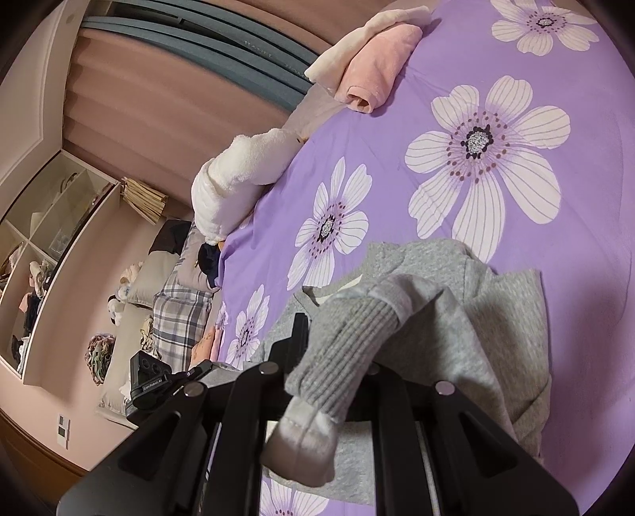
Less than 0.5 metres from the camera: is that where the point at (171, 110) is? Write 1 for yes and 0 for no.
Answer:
0
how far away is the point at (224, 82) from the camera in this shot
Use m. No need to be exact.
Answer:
roughly 1.01 metres
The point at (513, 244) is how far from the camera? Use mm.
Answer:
roughly 145 millimetres
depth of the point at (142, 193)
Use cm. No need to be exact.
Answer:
roughly 139 centimetres
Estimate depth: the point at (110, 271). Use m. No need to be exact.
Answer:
roughly 1.31 metres
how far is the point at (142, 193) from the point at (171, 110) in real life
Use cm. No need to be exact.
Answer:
roughly 65 centimetres
